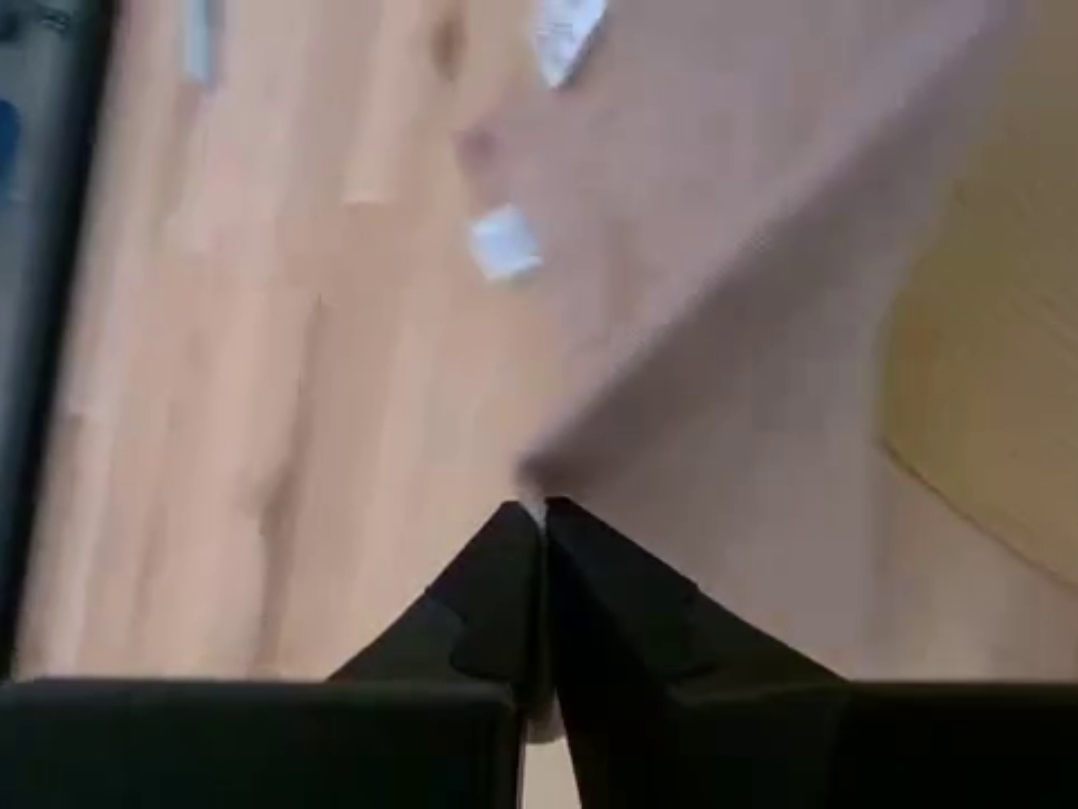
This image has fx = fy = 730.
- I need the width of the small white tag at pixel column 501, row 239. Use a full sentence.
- The real width of the small white tag at pixel column 501, row 239 is roughly 0.024 meters.
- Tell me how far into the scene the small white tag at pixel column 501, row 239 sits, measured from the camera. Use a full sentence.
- In this image, the depth of the small white tag at pixel column 501, row 239 is roughly 0.294 meters.
